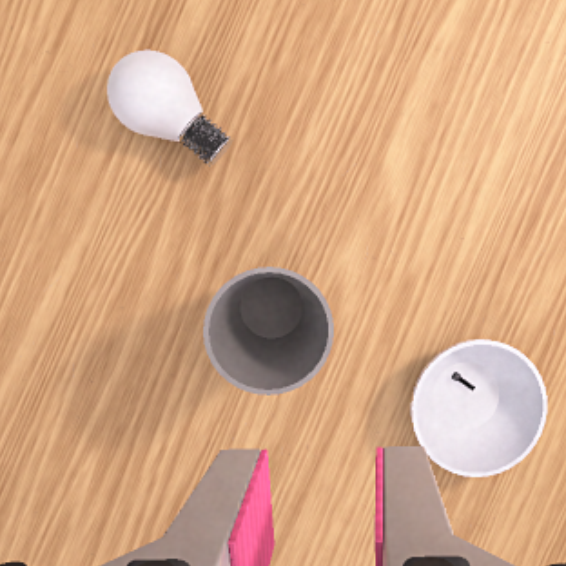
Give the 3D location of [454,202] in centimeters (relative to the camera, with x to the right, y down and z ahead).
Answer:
(12.7, -6.0, 46.5)

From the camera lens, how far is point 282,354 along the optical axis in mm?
426

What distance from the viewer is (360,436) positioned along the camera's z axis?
480mm

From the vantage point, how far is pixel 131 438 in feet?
1.572

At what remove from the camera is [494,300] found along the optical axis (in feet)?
1.546

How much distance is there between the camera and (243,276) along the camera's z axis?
0.359 metres

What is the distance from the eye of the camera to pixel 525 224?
0.466 metres

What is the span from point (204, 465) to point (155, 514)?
50mm

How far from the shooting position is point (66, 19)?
1.489ft

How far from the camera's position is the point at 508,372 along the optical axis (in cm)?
46.3

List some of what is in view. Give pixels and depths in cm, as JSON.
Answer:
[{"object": "bowl", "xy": [483, 412], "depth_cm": 47.5}, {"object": "cup", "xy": [269, 331], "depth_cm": 46.9}, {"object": "bulb", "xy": [164, 104], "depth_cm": 41.1}]

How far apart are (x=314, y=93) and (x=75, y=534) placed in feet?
1.177

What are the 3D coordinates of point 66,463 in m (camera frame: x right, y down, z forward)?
(-0.151, 0.128, 0.480)
